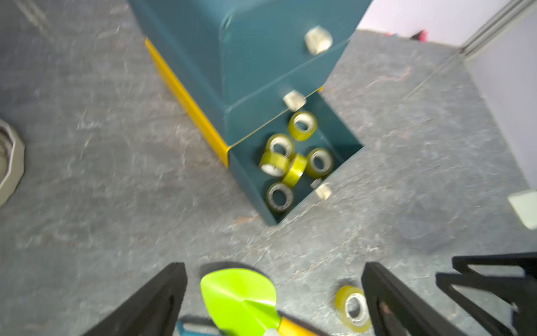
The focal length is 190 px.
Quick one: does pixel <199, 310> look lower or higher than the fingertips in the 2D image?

Pixel <199, 310> is lower in the 2D image.

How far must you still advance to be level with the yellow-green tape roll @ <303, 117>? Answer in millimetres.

Roughly 283 millimeters.

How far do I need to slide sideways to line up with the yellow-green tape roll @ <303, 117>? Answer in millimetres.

It comes to 59 millimeters to the right.

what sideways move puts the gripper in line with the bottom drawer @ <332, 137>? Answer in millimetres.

I'd say 112 millimeters to the right.

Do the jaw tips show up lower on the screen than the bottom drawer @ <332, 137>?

Yes.

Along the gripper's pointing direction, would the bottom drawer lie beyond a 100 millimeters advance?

yes

